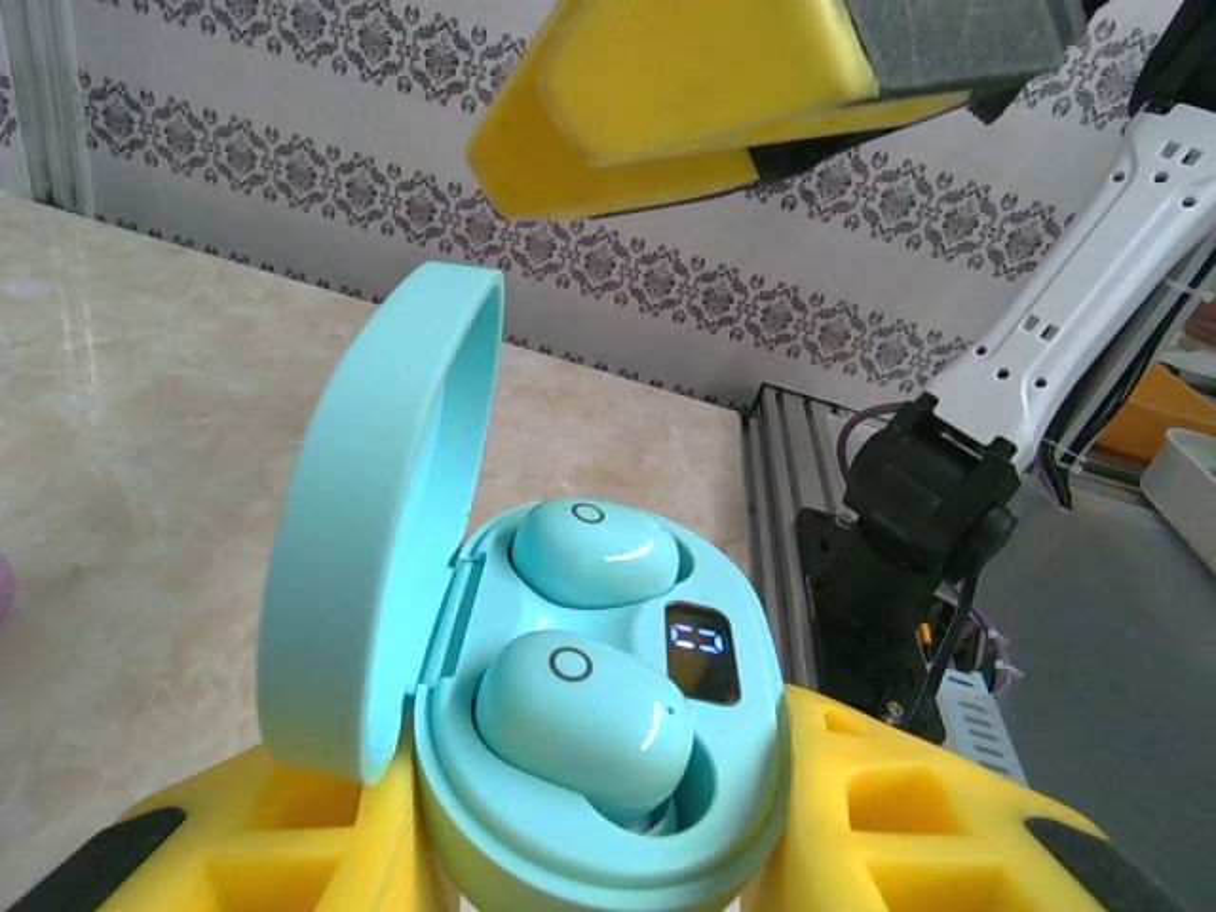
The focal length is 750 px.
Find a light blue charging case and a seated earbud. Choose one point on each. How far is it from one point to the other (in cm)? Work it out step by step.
Light blue charging case: at (339, 650), depth ≈ 5.7 cm
Seated earbud: at (584, 551), depth ≈ 8.6 cm
Offset across the image ≈ 1.9 cm
Depth offset = 8.6 - 5.7 = 2.9 cm
Straight-line distance = √(offset across the image² + depth offset²) = √(1.9² + 2.9²) = 3.5 cm
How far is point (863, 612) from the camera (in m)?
0.468
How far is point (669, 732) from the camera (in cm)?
6.8
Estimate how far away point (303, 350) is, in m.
0.593
